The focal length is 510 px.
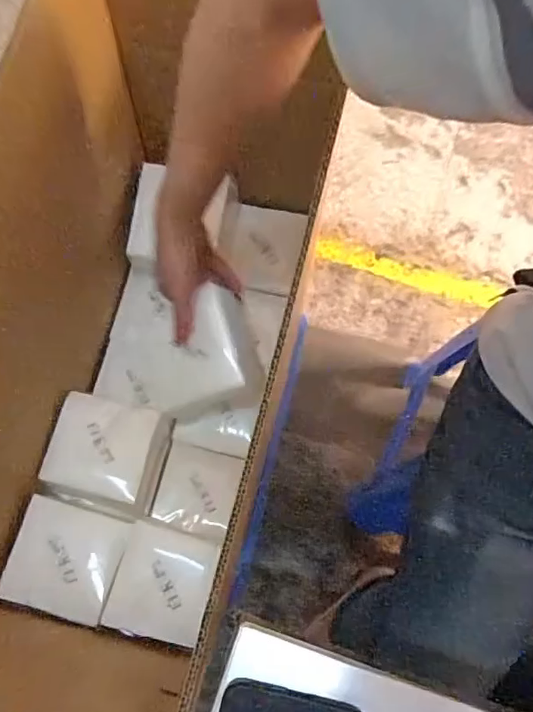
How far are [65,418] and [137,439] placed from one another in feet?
0.283

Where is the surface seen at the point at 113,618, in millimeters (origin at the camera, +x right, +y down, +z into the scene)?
(-163, 286, 492)

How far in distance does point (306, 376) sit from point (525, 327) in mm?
630

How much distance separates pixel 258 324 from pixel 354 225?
557 millimetres

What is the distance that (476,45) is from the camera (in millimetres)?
253

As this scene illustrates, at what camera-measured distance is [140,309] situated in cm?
74.1

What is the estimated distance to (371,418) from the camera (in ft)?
3.530

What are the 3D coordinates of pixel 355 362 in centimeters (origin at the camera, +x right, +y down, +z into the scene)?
(18.9, 3.7, 111.1)

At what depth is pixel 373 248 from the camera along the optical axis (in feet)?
4.057

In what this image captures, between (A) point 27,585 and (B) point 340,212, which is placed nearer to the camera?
(A) point 27,585

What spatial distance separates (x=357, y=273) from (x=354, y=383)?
0.258m

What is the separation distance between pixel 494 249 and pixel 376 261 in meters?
0.266

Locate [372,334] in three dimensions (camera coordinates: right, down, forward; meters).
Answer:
(0.228, -0.021, 1.150)

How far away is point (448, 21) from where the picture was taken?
0.259 m

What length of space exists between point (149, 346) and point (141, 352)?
14 millimetres

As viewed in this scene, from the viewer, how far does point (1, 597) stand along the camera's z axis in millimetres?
497

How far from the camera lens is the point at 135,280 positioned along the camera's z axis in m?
0.733

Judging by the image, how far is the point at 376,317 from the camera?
116.6 cm

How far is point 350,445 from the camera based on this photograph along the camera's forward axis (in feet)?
3.437
